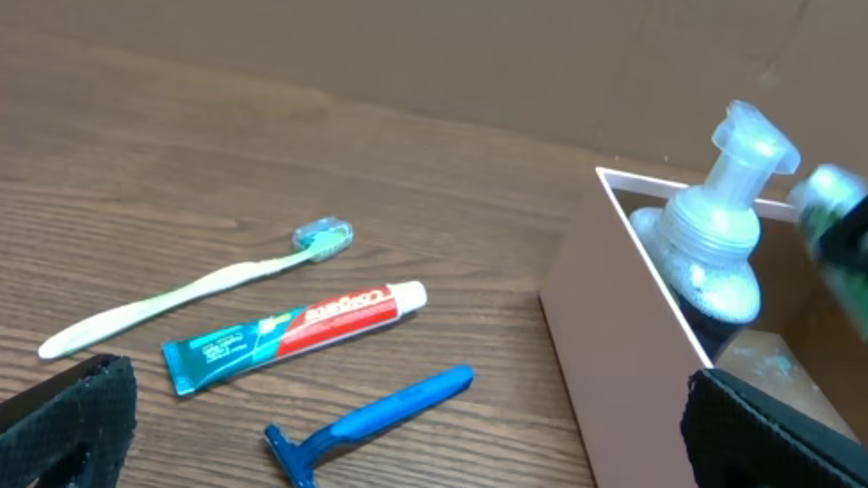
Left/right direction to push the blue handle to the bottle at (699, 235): right.
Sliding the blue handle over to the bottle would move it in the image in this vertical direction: up.
